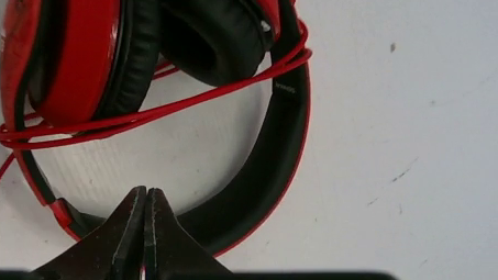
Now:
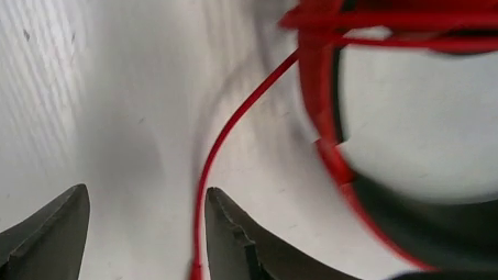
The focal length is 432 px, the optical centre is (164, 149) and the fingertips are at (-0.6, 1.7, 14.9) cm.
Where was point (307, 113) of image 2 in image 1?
[31, 188]
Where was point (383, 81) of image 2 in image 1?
[92, 150]
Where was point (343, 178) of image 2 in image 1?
[64, 224]
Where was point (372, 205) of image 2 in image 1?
[84, 234]
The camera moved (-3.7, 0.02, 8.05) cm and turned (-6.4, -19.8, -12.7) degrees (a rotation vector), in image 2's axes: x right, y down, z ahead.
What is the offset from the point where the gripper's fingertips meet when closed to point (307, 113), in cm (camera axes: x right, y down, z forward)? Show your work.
In image 1: (31, 188)
Lens distortion: small
With the camera's turn undone = (31, 188) rotated by (6.4, 19.8, 12.7) degrees = (184, 126)
Disparity in x = 184 - 307 = -123 px
Pixels from centre = 184 - 164 = 20 px
Depth = (focal length * move right - pixels from centre * move ahead) / disparity = (432 * (-3.7) - 20 * 8.05) / (-123) = (-1598.4 - 161) / (-123) = -1759.4 / (-123) = 14.3 cm
Right of the camera = (x - centre x) * depth / focal length = (307 - 164) * 14.3 / 432 = 4.7 cm
Down from the camera = (y - centre y) * depth / focal length = (113 - 149) * 14.3 / 432 = -1.2 cm
Offset = (right, down, depth) - fingertips = (4.7, -1.2, 14.3) - (-0.6, 1.7, 14.9) = (5.3, -2.9, -0.6) cm
Between the fingers? no
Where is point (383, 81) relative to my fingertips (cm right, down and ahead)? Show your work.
In image 1: (92, 150)
Lens distortion: small
With the camera's turn undone = (92, 150) rotated by (6.4, 19.8, 12.7) degrees = (249, 102)
Disparity in x = 249 - 383 = -134 px
Pixels from centre = 249 - 164 = 85 px
Depth = (focal length * move right - pixels from centre * move ahead) / disparity = (432 * (-3.7) - 85 * 8.05) / (-134) = (-1598.4 - 684.25) / (-134) = -2282.65 / (-134) = 17.0 cm
Right of the camera = (x - centre x) * depth / focal length = (383 - 164) * 17.0 / 432 = 8.6 cm
Down from the camera = (y - centre y) * depth / focal length = (81 - 149) * 17.0 / 432 = -2.7 cm
Offset = (right, down, depth) - fingertips = (8.6, -2.7, 17.0) - (-0.6, 1.7, 14.9) = (9.2, -4.4, 2.1) cm
Between the fingers? no
